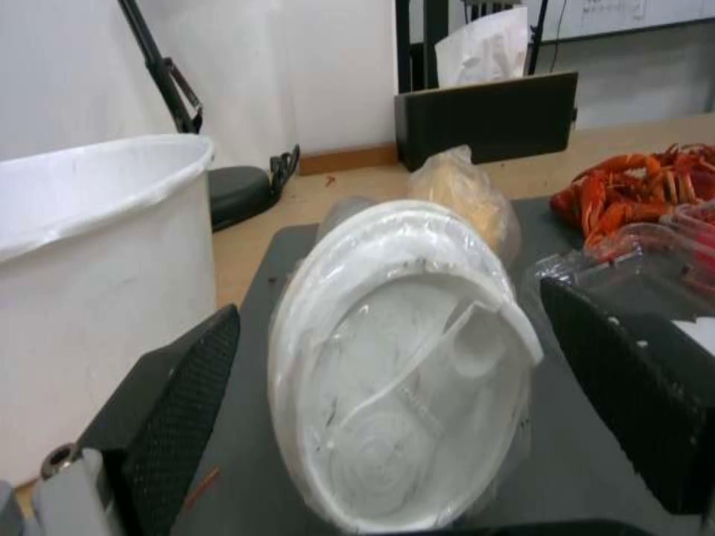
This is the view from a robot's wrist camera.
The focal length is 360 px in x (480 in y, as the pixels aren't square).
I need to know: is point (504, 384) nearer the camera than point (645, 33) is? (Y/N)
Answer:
Y
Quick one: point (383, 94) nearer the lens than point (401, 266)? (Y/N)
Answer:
N
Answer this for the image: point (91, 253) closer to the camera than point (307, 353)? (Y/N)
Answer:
N
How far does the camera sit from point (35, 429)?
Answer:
0.165 m, roughly.
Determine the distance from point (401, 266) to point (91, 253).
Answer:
They're about 0.137 m apart.
